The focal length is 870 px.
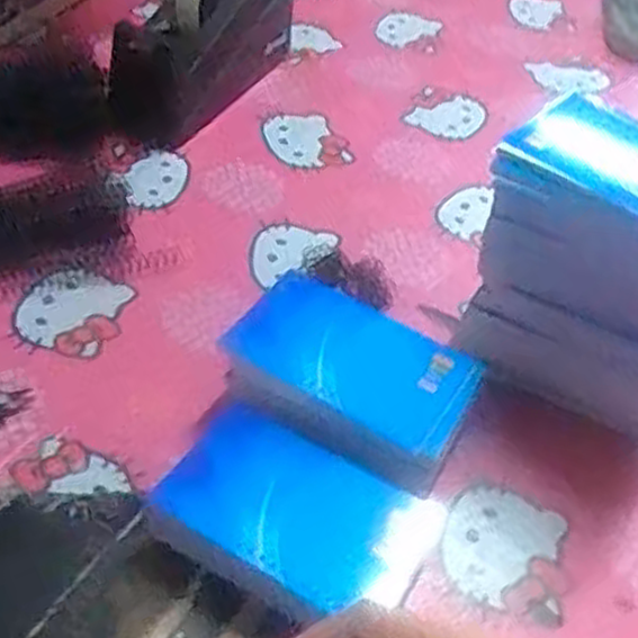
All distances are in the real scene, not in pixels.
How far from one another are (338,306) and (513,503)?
0.511 ft

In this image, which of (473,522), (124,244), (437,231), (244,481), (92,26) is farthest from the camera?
(92,26)

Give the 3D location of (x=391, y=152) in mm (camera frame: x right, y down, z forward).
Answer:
(64, -149, 782)

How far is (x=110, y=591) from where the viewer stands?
18.00 inches

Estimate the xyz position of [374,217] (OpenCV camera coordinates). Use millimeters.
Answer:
(44, -81, 699)

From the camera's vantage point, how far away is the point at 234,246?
65.4cm

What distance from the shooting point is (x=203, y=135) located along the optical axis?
2.507ft

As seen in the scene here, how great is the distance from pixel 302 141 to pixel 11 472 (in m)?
0.398

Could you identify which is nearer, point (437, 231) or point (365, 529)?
point (365, 529)

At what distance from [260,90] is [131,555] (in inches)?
19.23

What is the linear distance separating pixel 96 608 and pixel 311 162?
17.09 inches

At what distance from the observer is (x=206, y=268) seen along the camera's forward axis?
0.637 m

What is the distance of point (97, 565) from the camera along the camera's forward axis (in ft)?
1.527

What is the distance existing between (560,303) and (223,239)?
0.257 meters

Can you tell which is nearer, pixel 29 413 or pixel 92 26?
pixel 29 413

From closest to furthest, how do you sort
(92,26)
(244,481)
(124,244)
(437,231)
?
(244,481)
(124,244)
(437,231)
(92,26)

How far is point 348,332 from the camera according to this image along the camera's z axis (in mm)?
512

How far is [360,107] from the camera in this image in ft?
2.724

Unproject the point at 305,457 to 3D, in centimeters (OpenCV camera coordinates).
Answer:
(-0.7, 7.4, 46.9)

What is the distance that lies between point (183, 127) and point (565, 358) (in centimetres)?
38.8

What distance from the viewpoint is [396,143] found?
796mm

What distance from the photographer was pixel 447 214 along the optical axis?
0.714 meters

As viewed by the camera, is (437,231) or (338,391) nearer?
(338,391)
